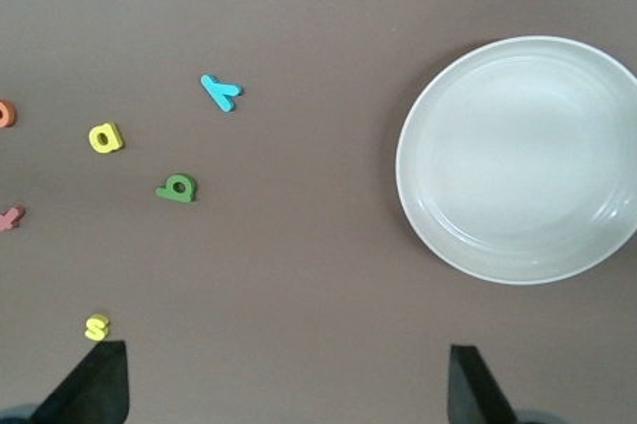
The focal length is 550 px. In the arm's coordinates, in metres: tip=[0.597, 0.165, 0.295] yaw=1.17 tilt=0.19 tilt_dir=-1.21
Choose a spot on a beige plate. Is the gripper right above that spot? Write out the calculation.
Beige plate: at (531, 159)
Going straight down, the gripper lands at: (363, 141)
Gap right in the picture ≈ 0.135 m
Gap up in the picture ≈ -0.010 m
Picture right, in the arm's axes = (cos(yaw), sin(yaw)) = (cos(1.17), sin(1.17)) = (0.390, 0.921)
Picture up, in the arm's axes = (-sin(yaw), cos(yaw)) = (-0.921, 0.390)
Move = gap right * picture right + gap up * picture up = 0.135 * (0.390, 0.921) + (-0.010) * (-0.921, 0.390) = (0.062, 0.120) m
Target = tip + move = (0.597, 0.165) + (0.062, 0.120) = (0.659, 0.285) m
Distance to move = sqrt(0.062^2 + 0.120^2) = 0.135 m
Lined up (within 0.02 m)? 0.135 >= 0.02, so no
